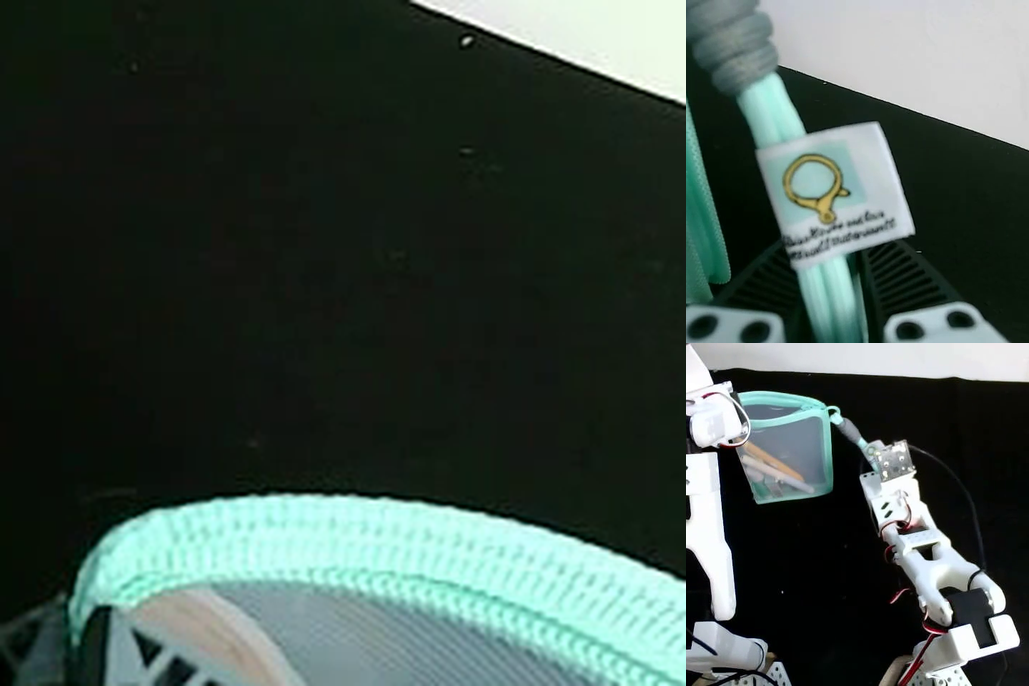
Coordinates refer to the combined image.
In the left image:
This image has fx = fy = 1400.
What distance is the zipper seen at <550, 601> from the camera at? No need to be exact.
About 6 in.
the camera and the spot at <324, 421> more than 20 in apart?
No
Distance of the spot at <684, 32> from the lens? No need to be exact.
Maybe 11 in.
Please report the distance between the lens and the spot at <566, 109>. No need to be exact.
10 in, roughly.
